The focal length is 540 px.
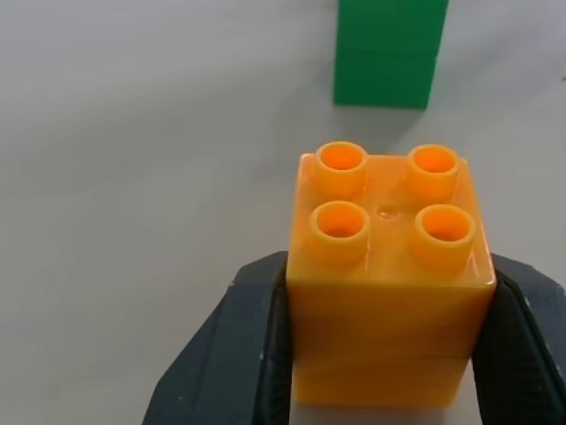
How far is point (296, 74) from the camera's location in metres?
0.187

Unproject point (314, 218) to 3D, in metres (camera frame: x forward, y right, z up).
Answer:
(0.080, 0.005, -0.001)

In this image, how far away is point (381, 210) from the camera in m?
0.090

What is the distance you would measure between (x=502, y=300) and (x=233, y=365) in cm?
4.0

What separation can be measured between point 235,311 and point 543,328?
4.1 centimetres

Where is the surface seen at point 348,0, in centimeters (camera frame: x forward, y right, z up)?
(15.6, 1.9, 6.1)

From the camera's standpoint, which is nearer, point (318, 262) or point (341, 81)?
point (318, 262)

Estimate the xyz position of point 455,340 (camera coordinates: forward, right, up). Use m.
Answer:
(0.088, 0.029, -0.022)

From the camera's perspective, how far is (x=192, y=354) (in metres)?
0.069

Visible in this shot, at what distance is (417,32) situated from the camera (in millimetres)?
158

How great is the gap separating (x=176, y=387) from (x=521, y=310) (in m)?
0.047

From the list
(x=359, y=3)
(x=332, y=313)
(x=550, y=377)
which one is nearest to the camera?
(x=550, y=377)

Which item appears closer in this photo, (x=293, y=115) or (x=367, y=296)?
(x=367, y=296)

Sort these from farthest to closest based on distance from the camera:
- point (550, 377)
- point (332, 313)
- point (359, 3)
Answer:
point (359, 3)
point (332, 313)
point (550, 377)

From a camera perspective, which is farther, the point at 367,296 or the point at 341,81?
the point at 341,81

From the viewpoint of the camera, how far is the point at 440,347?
0.296ft

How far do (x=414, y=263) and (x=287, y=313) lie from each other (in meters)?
0.021

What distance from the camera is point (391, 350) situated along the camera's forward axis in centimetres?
9.1

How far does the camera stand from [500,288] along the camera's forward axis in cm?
7.7

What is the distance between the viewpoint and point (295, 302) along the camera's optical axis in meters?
0.082

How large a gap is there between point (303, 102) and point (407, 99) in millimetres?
33

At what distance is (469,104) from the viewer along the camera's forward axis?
0.169 metres

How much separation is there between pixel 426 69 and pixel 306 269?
10.9 cm
